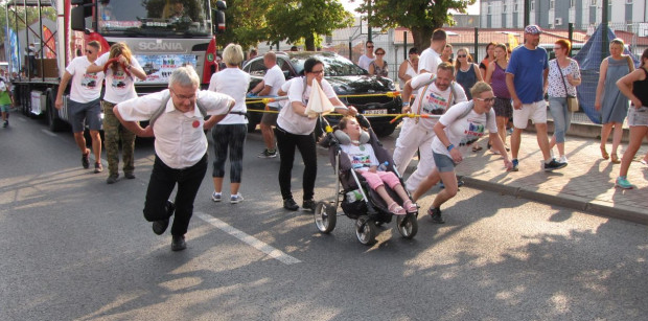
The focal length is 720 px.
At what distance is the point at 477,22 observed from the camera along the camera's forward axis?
71279 millimetres

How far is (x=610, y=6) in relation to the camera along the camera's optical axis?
210 feet

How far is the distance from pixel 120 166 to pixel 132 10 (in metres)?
3.79

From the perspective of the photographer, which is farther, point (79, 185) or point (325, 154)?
point (325, 154)

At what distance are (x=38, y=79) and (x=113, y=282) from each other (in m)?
14.9

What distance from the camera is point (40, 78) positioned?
738 inches

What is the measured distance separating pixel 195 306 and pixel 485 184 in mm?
5302

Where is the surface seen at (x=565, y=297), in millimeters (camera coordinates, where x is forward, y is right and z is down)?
(5067, 1731, 980)

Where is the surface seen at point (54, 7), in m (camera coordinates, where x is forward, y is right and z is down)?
(16.43, -6.05, -3.43)

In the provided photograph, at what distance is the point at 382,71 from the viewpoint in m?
16.2

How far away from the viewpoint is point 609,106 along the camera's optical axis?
1041cm

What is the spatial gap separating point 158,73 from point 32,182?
4.42 m

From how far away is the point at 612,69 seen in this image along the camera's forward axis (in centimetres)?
1032

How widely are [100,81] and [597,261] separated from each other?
7649mm

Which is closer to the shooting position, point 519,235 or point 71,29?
point 519,235

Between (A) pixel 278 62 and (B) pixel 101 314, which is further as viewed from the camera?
(A) pixel 278 62

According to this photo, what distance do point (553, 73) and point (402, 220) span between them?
4.74 meters

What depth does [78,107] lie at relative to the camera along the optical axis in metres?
11.2

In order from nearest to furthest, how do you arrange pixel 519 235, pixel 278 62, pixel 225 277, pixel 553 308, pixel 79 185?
pixel 553 308
pixel 225 277
pixel 519 235
pixel 79 185
pixel 278 62

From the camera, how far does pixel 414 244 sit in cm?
666

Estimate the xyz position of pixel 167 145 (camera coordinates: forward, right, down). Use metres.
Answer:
(6.23, -1.34, -0.13)

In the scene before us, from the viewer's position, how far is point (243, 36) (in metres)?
25.8

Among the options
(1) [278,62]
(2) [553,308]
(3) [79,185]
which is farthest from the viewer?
(1) [278,62]
